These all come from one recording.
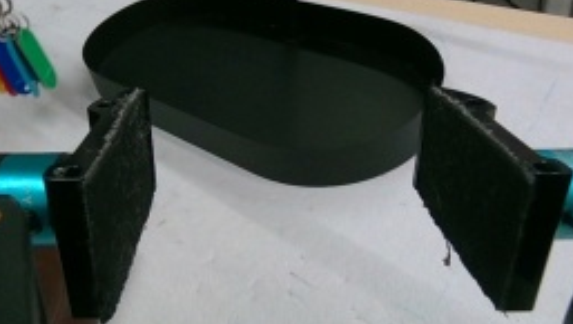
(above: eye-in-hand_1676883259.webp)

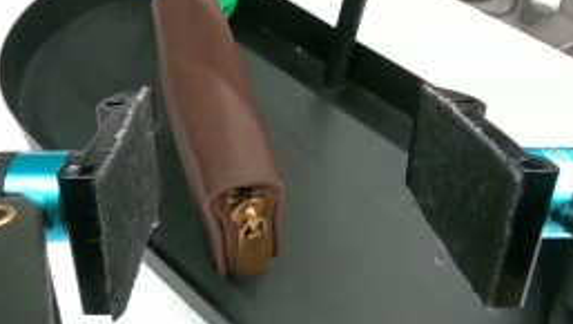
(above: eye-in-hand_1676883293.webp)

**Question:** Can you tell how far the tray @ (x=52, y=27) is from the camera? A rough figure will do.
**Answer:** Approximately 269 millimetres.

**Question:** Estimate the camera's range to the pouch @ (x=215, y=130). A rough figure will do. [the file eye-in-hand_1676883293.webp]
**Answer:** Approximately 176 millimetres.

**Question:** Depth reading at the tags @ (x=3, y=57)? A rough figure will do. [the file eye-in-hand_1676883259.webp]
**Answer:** Approximately 314 millimetres.

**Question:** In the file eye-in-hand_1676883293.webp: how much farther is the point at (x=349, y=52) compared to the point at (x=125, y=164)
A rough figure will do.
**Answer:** Approximately 166 millimetres.

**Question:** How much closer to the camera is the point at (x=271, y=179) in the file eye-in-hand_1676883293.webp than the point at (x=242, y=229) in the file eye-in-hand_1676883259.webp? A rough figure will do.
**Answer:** 96 millimetres.

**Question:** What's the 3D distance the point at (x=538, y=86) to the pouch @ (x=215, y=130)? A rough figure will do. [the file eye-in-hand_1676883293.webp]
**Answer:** Approximately 230 millimetres.

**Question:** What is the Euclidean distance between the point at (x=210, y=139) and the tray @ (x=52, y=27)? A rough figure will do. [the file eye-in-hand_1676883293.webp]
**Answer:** Approximately 159 millimetres.

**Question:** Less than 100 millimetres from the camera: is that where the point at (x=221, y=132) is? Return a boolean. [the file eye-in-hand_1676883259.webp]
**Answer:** False

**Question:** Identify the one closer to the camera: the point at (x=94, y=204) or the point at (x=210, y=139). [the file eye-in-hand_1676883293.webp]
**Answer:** The point at (x=94, y=204).

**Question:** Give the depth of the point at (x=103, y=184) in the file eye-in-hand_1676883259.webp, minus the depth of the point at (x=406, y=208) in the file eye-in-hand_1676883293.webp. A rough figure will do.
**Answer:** -159 millimetres.

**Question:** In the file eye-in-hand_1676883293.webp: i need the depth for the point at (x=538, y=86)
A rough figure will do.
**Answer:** Approximately 312 millimetres.

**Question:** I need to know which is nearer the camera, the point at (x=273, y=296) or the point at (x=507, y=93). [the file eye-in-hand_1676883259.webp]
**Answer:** The point at (x=273, y=296).

